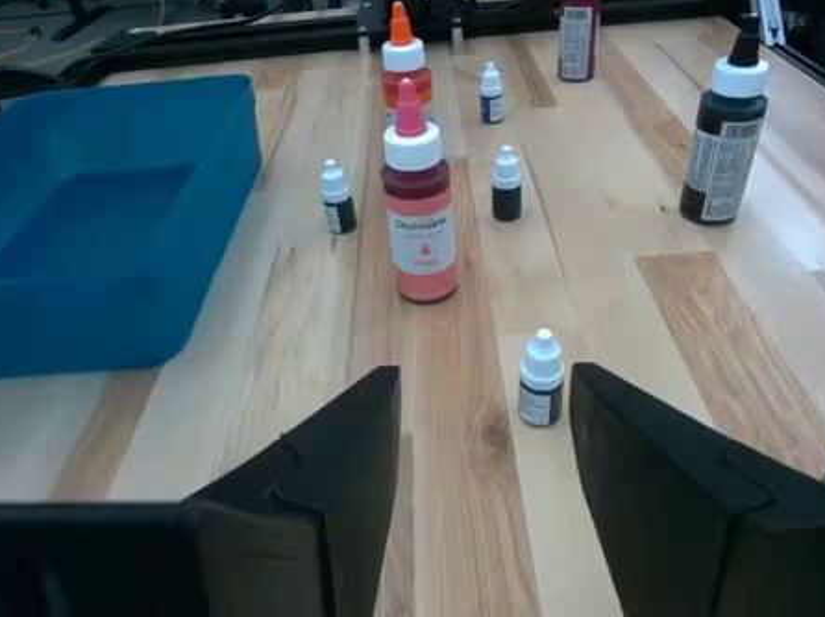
Sweeping your eyes across the image from right to left, which do you reach first, the red-topped food coloring bottle located at 417,174 or the white cap located at 544,350?
the white cap

In the camera's image, would moving the red-topped food coloring bottle located at 417,174 straight to the right head it toward the white cap located at 544,350?
yes

